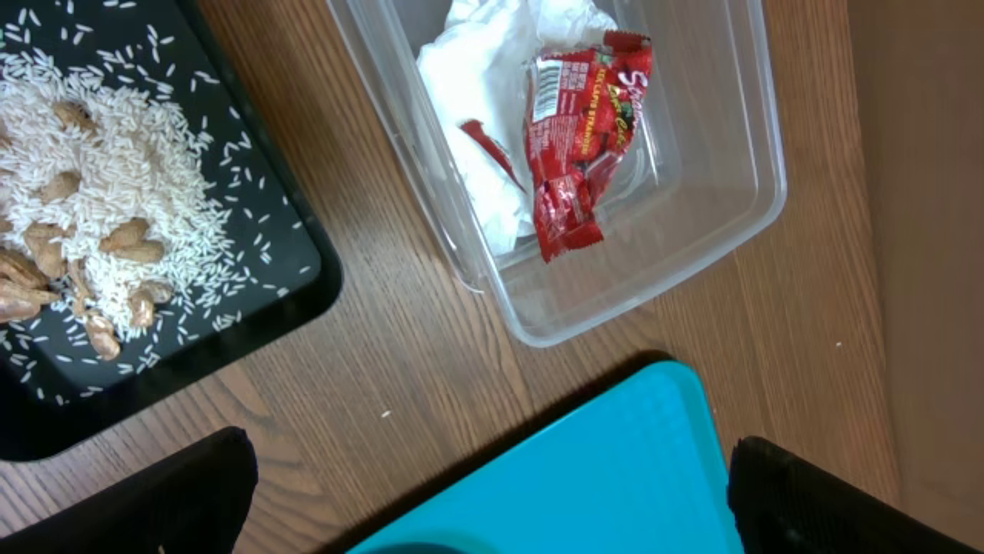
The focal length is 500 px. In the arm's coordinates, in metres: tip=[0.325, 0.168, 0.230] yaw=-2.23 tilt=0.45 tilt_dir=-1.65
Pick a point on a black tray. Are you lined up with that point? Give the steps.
Black tray: pixel (103, 393)
Going straight down, the gripper lands at: (351, 256)
Error right in the image ~ -0.137 m
Error up in the image ~ -0.071 m
Image right, in the arm's axes = (cos(yaw), sin(yaw)) = (cos(-2.23), sin(-2.23)) = (-0.612, -0.790)
Image up, in the arm's axes = (-sin(yaw), cos(yaw)) = (0.790, -0.612)
Move = error right * image right + error up * image up = -0.137 * (-0.612, -0.790) + (-0.071) * (0.790, -0.612) = (0.028, 0.152) m
New position = tip + move = (0.325, 0.168) + (0.028, 0.152) = (0.353, 0.320) m
Length of the move = sqrt(0.028**2 + 0.152**2) = 0.155 m
Lined up (within 0.02 m)? 0.155 >= 0.02, so no
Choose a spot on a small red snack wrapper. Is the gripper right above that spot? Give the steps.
Small red snack wrapper: pixel (589, 83)
Going straight down, the gripper lands at: (351, 256)
Error right in the image ~ 0.121 m
Error up in the image ~ 0.099 m
Image right, in the arm's axes = (cos(yaw), sin(yaw)) = (cos(-2.23), sin(-2.23)) = (-0.612, -0.790)
Image up, in the arm's axes = (-sin(yaw), cos(yaw)) = (0.790, -0.612)
Move = error right * image right + error up * image up = 0.121 * (-0.612, -0.790) + 0.099 * (0.790, -0.612) = (0.004, -0.156) m
New position = tip + move = (0.325, 0.168) + (0.004, -0.156) = (0.329, 0.012) m
Length of the move = sqrt(0.004**2 + (-0.156)**2) = 0.156 m
Lined up (within 0.02 m)? 0.156 >= 0.02, so no
